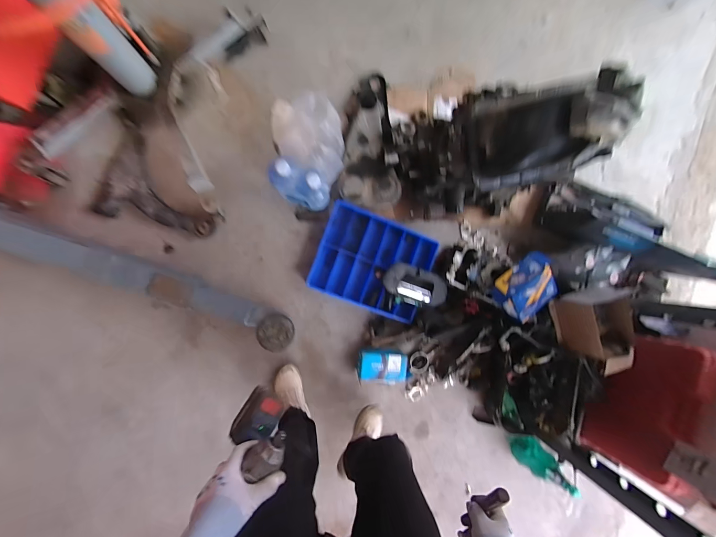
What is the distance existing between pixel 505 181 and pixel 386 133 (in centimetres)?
55.9

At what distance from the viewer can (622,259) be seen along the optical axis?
1.137m

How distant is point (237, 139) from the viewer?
1107mm

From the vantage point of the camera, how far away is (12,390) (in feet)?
3.485

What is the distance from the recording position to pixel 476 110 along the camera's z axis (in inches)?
30.04

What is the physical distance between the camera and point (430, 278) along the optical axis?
3.847 ft

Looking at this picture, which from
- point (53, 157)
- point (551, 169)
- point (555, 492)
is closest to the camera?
point (551, 169)

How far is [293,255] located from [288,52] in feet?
2.543

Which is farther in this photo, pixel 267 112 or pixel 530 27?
pixel 530 27

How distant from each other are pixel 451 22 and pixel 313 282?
121.1 centimetres

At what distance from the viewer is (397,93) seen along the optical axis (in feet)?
4.021

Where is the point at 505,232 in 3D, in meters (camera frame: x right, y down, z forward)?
(0.650, -0.160, 1.337)

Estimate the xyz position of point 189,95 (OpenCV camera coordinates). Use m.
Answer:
(-0.584, -0.597, 1.047)

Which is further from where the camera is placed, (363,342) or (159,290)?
(363,342)

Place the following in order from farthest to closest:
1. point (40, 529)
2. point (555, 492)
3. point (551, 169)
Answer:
point (555, 492), point (40, 529), point (551, 169)

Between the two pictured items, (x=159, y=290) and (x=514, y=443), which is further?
(x=514, y=443)

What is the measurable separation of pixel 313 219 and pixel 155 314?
0.674 metres

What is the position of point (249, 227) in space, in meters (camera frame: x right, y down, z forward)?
(-0.403, -0.151, 1.129)

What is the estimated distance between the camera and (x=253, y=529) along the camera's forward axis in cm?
50.1

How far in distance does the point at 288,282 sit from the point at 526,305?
35.18 inches

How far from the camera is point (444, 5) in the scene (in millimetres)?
1228

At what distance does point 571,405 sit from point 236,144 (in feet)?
5.530

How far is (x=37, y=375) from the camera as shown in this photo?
1.078 m
